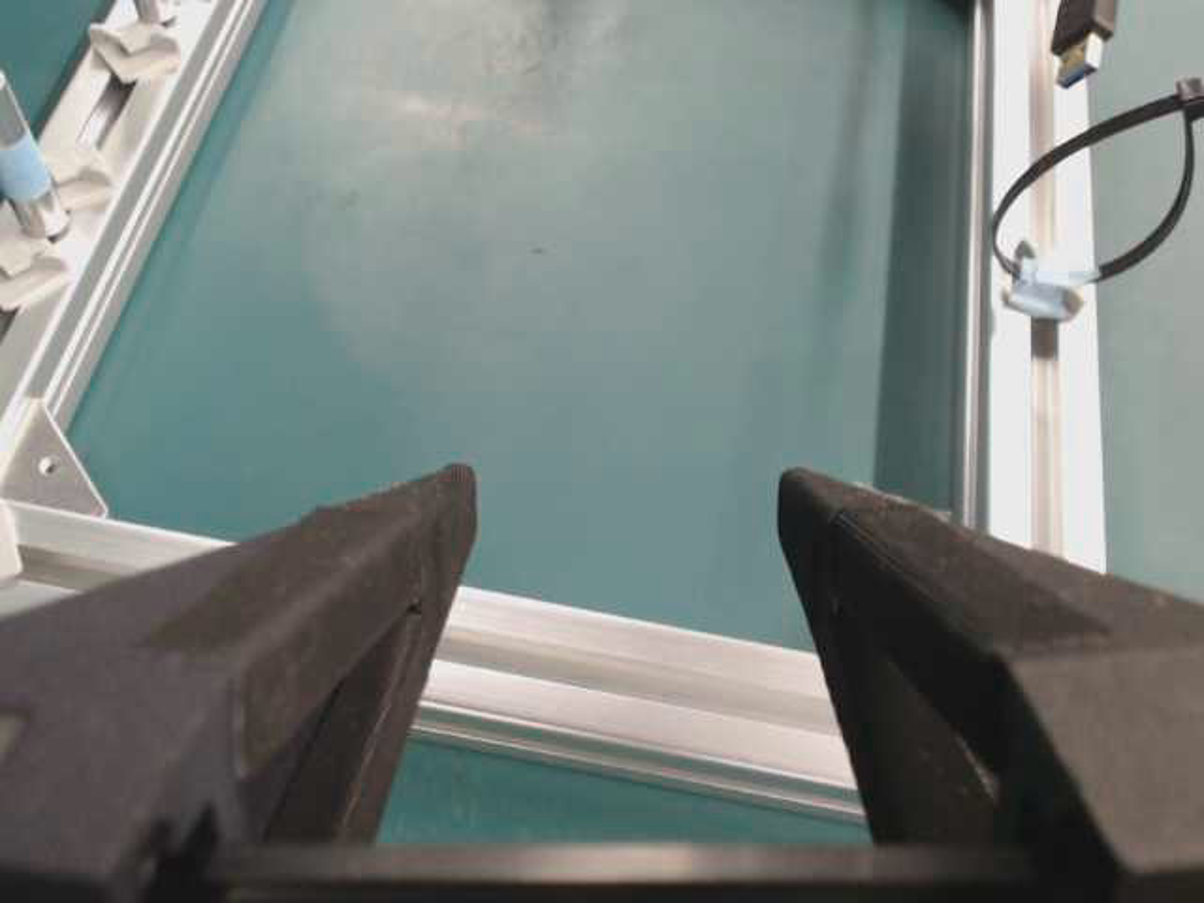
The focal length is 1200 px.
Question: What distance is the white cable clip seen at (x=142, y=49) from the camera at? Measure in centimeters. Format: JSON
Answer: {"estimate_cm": 35.0}

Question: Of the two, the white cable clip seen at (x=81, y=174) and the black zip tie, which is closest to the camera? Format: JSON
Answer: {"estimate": "black zip tie"}

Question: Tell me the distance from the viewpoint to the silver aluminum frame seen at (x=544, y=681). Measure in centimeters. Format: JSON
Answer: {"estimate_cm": 27.2}

